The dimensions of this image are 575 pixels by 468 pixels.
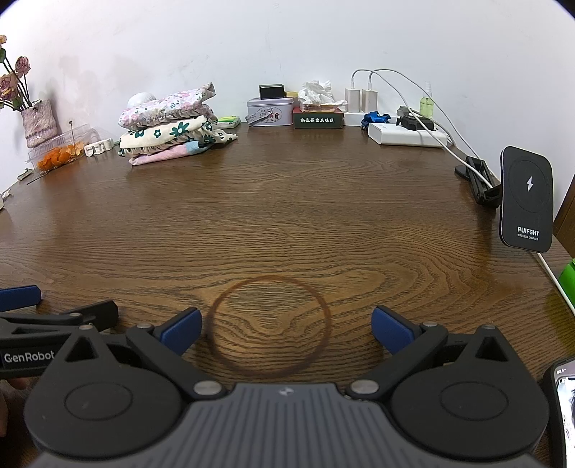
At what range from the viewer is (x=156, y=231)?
24.8cm

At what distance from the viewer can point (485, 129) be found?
21.88 inches

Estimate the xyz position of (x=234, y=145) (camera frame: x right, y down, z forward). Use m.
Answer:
(-0.101, -0.185, 0.461)

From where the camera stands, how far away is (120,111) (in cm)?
61.8

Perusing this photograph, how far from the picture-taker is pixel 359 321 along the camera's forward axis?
160mm

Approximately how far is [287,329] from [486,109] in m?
0.79

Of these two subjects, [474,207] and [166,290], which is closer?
[166,290]

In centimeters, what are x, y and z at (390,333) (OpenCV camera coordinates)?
(4.8, 4.1, 11.6)

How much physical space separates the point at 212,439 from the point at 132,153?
521 millimetres

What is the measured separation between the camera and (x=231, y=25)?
1.576 ft

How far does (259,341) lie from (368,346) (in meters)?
0.07

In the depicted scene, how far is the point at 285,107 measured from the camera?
0.55 meters

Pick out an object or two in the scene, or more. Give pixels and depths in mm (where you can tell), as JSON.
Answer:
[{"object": "dark green box", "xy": [317, 118], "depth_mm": 528}, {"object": "brown wooden table", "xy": [288, 216], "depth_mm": 259}, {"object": "flat black charger", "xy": [527, 199]}]

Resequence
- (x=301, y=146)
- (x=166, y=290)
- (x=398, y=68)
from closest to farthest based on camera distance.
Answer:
(x=166, y=290)
(x=301, y=146)
(x=398, y=68)

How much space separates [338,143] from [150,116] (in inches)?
13.35

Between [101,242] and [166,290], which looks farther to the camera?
[101,242]

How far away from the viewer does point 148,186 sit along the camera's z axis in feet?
1.12

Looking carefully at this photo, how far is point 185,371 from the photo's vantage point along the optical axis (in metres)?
0.06
